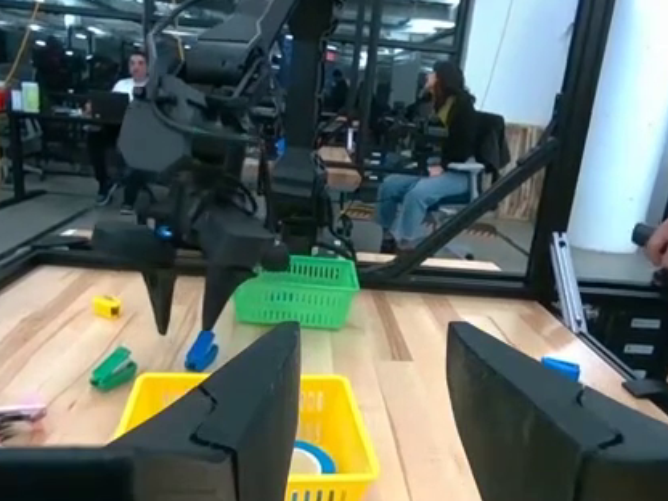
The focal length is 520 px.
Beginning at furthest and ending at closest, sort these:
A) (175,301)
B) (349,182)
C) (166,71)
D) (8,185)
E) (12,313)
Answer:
(8,185)
(349,182)
(175,301)
(12,313)
(166,71)

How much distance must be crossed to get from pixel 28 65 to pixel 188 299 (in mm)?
4604

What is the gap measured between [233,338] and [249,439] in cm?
52.4

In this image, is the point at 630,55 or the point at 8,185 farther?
the point at 8,185

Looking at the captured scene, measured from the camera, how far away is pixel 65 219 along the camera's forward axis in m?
3.824

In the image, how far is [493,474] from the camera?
0.083 meters

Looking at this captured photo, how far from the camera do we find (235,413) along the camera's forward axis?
0.066 meters

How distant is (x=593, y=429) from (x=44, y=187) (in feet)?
17.244

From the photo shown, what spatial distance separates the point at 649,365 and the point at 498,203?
0.361 meters

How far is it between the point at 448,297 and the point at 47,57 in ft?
15.439

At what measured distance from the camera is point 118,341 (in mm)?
536

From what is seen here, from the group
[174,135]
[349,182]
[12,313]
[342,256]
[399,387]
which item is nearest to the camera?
[174,135]

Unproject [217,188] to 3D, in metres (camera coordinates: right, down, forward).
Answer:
(-0.104, -0.055, 0.463)

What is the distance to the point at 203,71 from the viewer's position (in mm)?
460

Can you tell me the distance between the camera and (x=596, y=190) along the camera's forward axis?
11.747ft

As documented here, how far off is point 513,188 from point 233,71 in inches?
17.48

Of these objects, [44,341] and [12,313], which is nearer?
[44,341]

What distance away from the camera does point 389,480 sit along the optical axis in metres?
0.381

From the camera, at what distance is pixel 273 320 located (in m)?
0.609

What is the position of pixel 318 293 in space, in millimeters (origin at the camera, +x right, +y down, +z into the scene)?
(-17, 48, 593)

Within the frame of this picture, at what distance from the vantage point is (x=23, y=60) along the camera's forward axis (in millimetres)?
4276

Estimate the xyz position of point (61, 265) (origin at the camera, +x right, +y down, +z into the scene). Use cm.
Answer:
(-38.4, 2.2, 72.8)

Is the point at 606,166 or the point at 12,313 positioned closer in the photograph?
the point at 12,313
